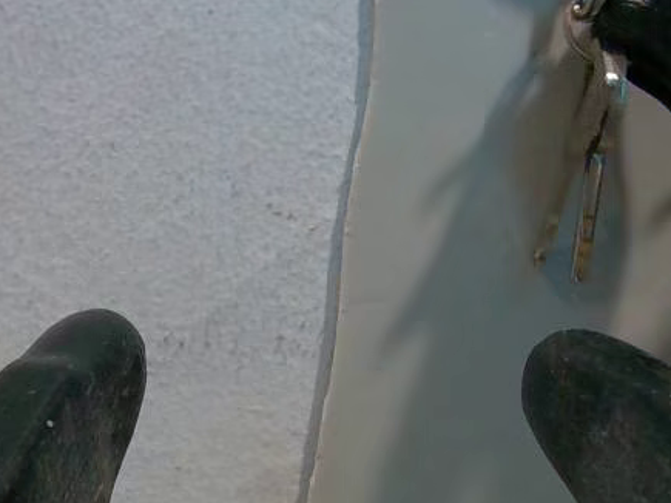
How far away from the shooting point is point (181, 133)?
159 millimetres

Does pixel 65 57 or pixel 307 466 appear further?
pixel 307 466

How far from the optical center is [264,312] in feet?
0.56

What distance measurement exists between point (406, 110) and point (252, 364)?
3.11 inches

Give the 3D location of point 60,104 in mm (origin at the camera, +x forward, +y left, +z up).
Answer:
(155, 68, 37)

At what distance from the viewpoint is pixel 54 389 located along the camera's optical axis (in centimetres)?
6.8

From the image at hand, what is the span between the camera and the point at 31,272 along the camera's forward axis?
0.531ft

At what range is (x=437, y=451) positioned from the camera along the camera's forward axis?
0.601 feet

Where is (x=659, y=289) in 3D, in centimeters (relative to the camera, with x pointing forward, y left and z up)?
(17.5, -8.7, -1.0)

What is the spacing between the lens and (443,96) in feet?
0.53

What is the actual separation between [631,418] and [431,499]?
4.86 inches

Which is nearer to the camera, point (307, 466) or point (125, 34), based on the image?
point (125, 34)

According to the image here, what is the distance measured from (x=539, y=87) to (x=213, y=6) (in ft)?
0.27

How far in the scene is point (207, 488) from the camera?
0.591 ft

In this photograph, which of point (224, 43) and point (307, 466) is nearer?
point (224, 43)

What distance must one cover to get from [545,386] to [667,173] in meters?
0.10

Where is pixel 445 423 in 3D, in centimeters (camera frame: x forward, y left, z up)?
(18.1, -3.1, -5.0)

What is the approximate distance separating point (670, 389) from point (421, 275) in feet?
0.32

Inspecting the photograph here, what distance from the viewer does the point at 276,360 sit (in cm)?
17.3

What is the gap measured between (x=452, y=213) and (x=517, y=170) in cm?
1.9

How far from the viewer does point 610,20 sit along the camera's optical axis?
0.13 m
